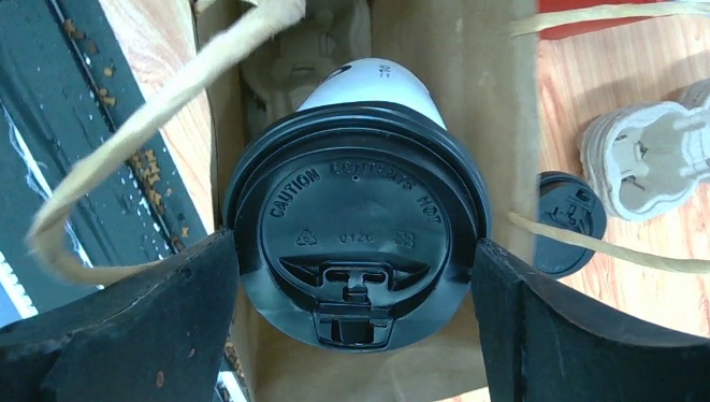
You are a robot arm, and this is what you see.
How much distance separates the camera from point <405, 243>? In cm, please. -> Point <405, 243> sits about 14.1 centimetres away.
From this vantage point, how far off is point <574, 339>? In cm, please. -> About 7.0 centimetres.
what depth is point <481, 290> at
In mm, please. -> The camera is 128 millimetres from point <481, 290>.
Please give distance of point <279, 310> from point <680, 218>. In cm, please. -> Best guess: 56.0 centimetres.
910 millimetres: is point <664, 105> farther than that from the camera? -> no
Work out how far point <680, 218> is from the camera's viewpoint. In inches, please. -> That's 20.9 inches.
